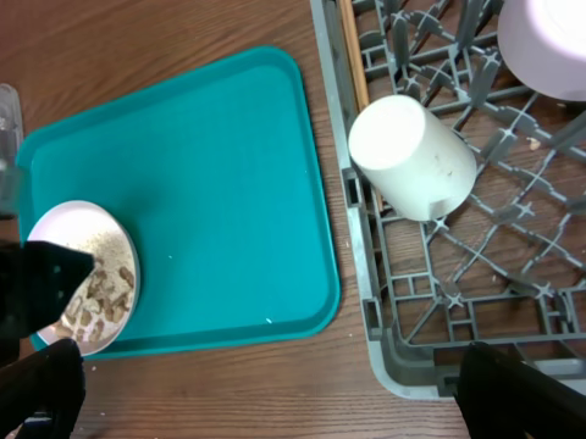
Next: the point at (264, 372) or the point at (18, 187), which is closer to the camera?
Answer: the point at (18, 187)
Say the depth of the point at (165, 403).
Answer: roughly 44.0 centimetres
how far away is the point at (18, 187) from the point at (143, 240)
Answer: roughly 17.4 centimetres
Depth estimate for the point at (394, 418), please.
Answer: roughly 36.8 centimetres
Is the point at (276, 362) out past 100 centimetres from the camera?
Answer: no
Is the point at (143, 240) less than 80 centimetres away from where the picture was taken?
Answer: yes
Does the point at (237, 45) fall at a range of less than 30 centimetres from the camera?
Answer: no
